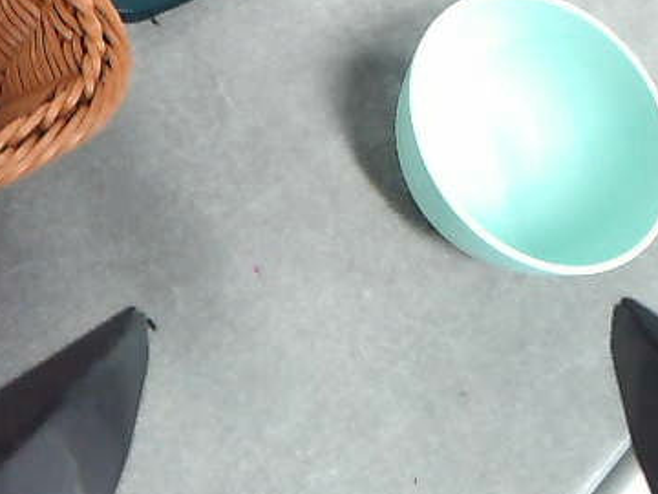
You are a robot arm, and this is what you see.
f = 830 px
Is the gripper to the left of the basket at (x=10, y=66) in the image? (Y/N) N
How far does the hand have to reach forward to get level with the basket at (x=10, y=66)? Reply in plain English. 0.170 m more.
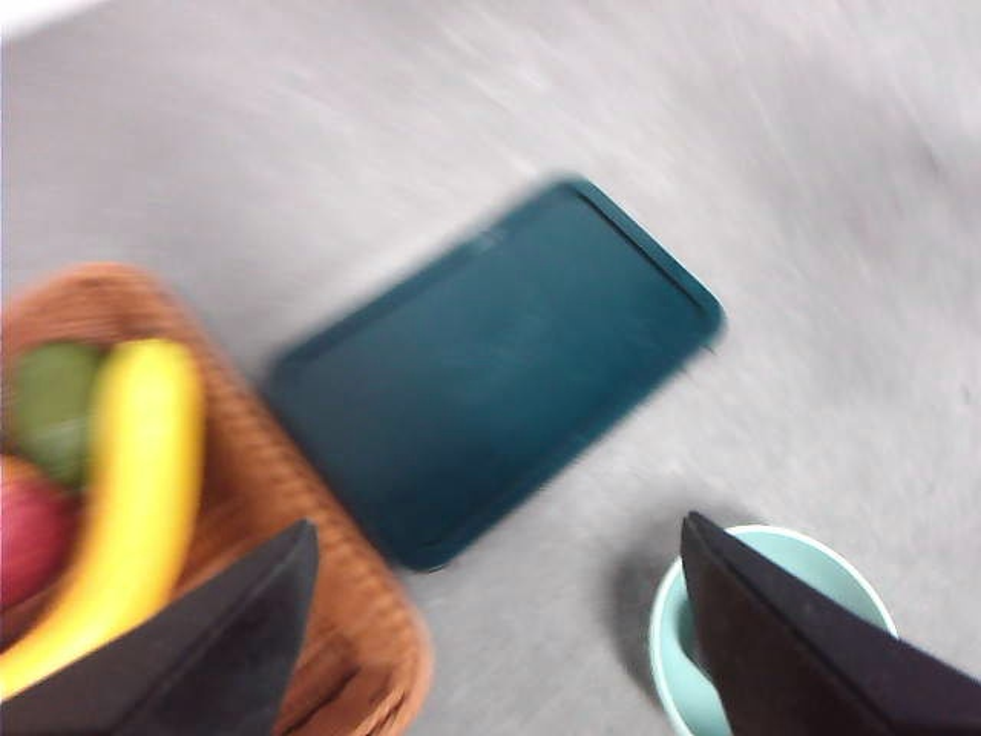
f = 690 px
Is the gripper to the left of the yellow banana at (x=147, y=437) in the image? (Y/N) N
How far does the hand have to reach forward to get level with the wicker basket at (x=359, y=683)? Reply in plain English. 0.154 m more.
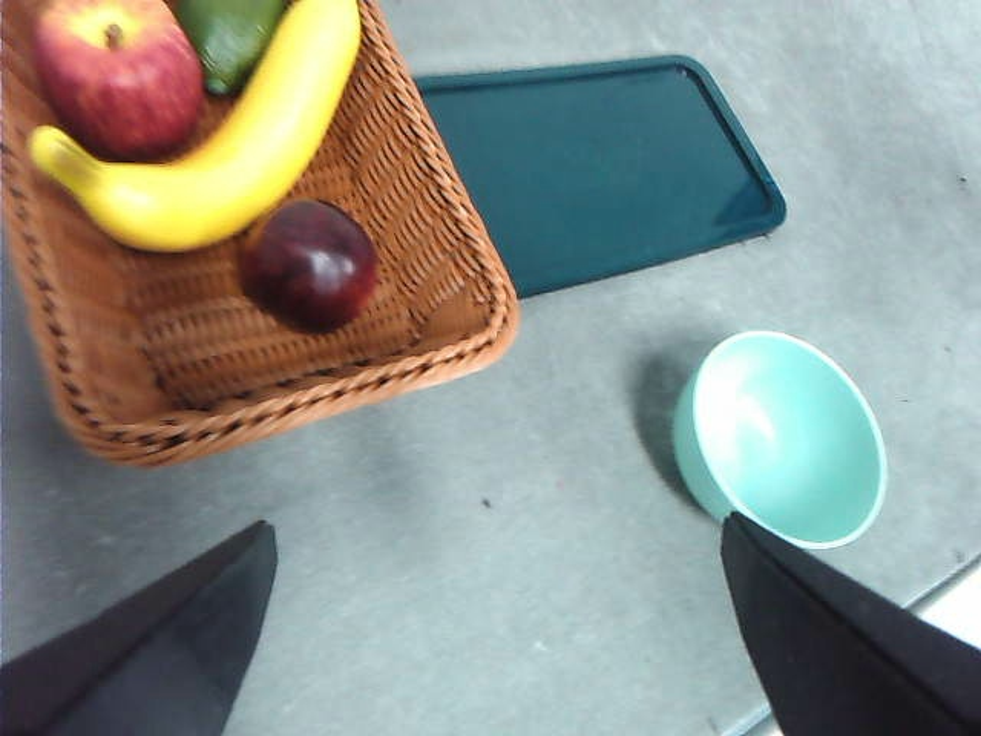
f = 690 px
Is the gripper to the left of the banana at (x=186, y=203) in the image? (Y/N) N
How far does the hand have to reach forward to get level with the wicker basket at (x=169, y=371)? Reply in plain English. 0.200 m more.
